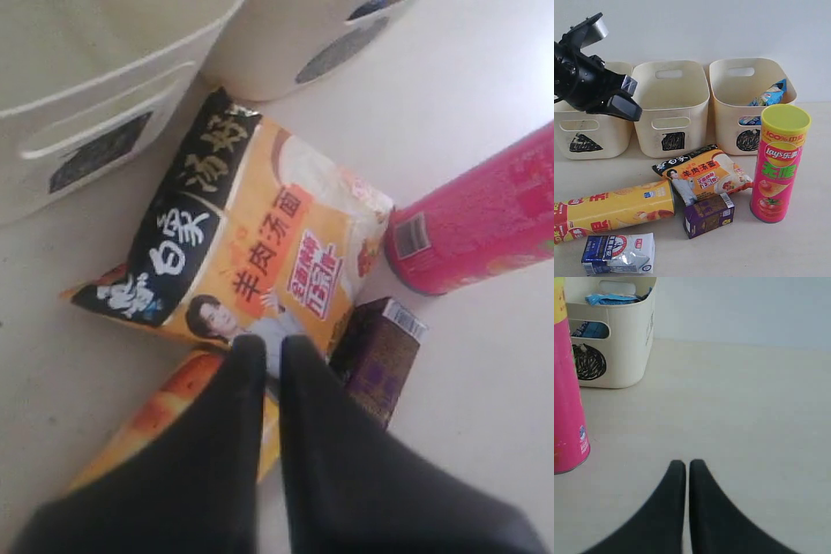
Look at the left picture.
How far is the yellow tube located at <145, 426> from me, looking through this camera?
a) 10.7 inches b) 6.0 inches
a) 10.7 inches
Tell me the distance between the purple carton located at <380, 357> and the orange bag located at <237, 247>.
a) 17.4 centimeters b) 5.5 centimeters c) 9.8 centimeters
c) 9.8 centimeters
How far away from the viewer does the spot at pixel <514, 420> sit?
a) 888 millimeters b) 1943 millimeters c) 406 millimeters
c) 406 millimeters
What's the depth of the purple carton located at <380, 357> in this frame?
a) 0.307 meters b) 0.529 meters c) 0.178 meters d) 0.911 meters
a) 0.307 meters
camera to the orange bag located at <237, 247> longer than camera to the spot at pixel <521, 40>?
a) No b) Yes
a) No
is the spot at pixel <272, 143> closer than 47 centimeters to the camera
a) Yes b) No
a) Yes
